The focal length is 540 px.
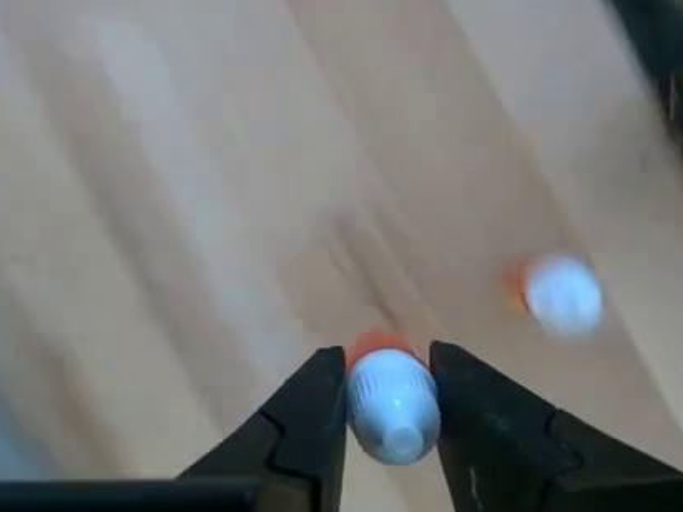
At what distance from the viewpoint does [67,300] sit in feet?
0.628

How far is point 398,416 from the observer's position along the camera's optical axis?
8.5cm

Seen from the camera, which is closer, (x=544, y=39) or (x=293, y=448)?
(x=293, y=448)

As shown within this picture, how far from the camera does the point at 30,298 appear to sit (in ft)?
0.631

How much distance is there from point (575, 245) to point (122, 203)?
0.158 meters

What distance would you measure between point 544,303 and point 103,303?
14.7cm

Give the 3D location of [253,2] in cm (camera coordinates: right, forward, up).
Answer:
(-3.1, 18.9, 8.9)

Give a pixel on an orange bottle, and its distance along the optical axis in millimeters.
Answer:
(391, 408), 86 millimeters

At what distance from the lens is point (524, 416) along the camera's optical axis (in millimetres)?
73

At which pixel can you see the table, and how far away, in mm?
(213, 158), 189 mm

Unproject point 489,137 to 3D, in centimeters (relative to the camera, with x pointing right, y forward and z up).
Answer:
(5.0, 18.4, 4.0)

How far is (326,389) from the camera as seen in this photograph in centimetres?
8.2

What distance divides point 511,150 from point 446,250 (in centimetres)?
4.0

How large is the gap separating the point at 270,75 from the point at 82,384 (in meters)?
0.129

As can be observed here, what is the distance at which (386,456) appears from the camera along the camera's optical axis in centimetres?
8.6

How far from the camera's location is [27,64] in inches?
7.62

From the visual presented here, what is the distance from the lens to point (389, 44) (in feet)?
0.611

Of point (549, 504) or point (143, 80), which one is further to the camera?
point (143, 80)

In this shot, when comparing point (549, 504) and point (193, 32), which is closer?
point (549, 504)
